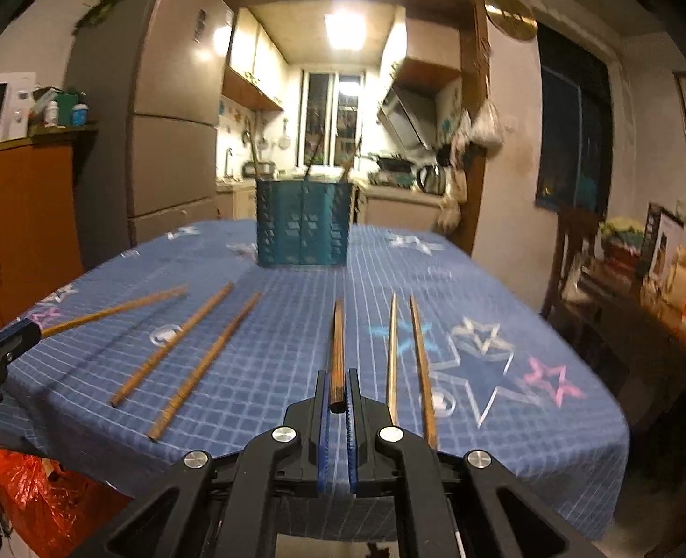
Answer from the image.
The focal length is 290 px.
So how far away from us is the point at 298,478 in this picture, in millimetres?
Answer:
~60 mm
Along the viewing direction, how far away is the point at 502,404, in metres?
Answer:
~0.186 m
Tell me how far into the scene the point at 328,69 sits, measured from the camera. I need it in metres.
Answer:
~2.906 m
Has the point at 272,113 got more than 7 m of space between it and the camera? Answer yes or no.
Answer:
No
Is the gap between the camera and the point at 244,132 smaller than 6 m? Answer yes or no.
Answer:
Yes
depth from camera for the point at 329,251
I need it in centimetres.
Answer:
~44.8 cm
